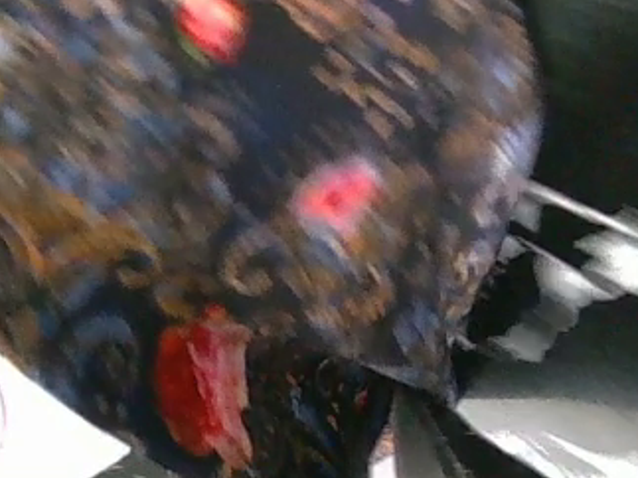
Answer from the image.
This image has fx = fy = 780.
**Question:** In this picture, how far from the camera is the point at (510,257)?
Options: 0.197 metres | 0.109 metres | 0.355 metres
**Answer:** 0.109 metres

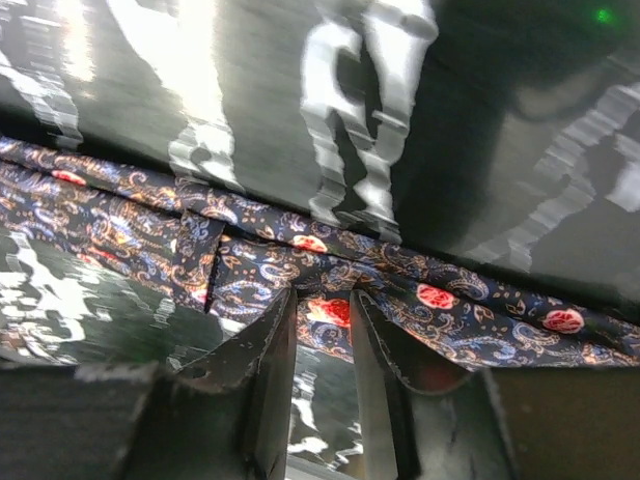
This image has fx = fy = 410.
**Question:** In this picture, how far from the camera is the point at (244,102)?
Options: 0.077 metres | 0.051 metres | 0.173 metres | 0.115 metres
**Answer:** 0.115 metres

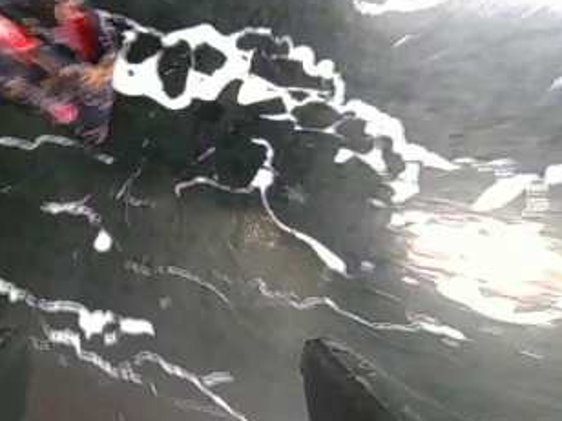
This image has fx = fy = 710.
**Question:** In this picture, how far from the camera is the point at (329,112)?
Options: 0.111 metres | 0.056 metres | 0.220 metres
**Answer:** 0.220 metres

